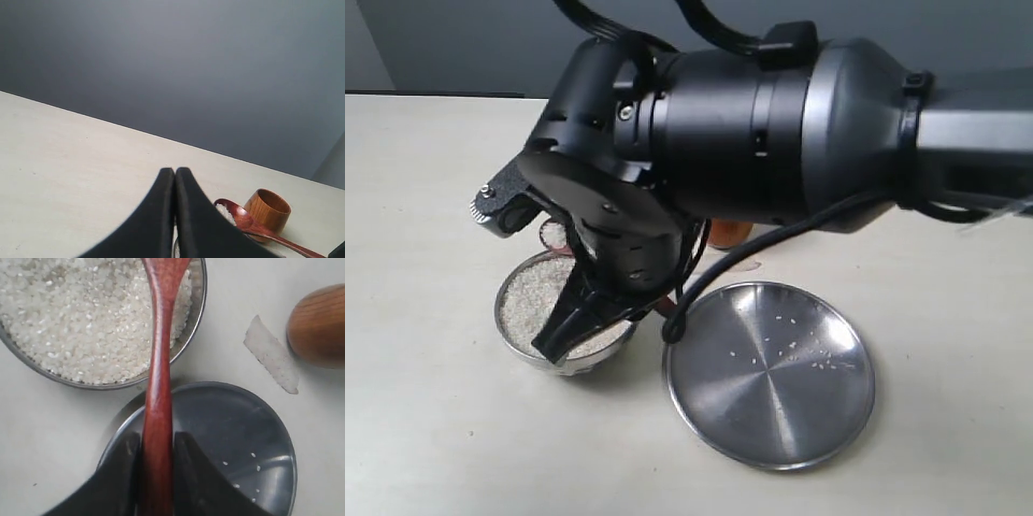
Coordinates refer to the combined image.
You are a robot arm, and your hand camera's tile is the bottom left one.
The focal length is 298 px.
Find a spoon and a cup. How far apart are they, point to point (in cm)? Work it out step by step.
Spoon: at (159, 332), depth ≈ 11.9 cm
Cup: at (323, 323), depth ≈ 24.7 cm
Gap in the image plane ≈ 13.7 cm
Depth gap = 24.7 − 11.9 = 12.8 cm
Distance = √(gap in the image plane² + depth gap²) = √(13.7² + 12.8²) = 18.7 cm
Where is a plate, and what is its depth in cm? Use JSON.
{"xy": [226, 423], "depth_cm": 28.4}
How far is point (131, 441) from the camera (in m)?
0.105
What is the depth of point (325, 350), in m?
0.253
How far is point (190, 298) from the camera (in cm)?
21.1
